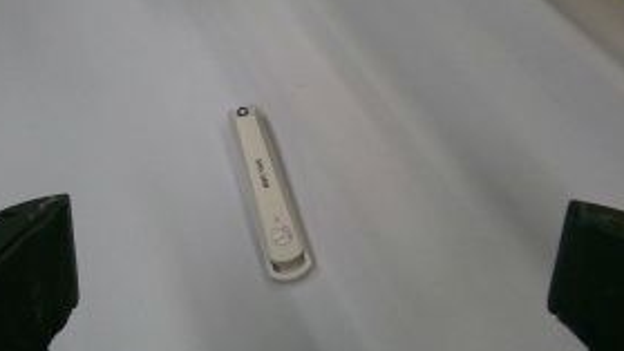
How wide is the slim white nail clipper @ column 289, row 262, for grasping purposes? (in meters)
About 0.013 m

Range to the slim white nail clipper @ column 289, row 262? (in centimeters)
About 17.3 cm

